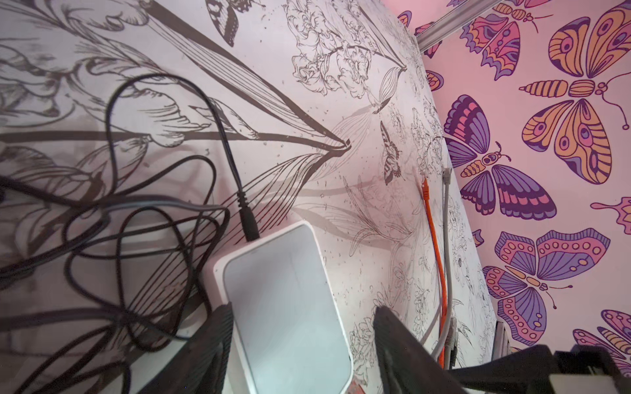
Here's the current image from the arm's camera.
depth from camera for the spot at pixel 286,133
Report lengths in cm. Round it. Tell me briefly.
The estimated depth of the spot at pixel 286,133 from the camera is 18 cm.
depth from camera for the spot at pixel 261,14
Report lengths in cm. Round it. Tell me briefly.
The estimated depth of the spot at pixel 261,14 from the camera is 19 cm.
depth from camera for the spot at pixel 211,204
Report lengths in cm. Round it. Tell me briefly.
The estimated depth of the spot at pixel 211,204 from the camera is 13 cm.
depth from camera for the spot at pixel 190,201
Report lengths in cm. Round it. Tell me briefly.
The estimated depth of the spot at pixel 190,201 from the camera is 12 cm.
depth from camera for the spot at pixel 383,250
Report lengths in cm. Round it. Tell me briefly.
The estimated depth of the spot at pixel 383,250 from the camera is 25 cm.
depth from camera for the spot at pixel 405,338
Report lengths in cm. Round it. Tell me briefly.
The estimated depth of the spot at pixel 405,338 from the camera is 7 cm.
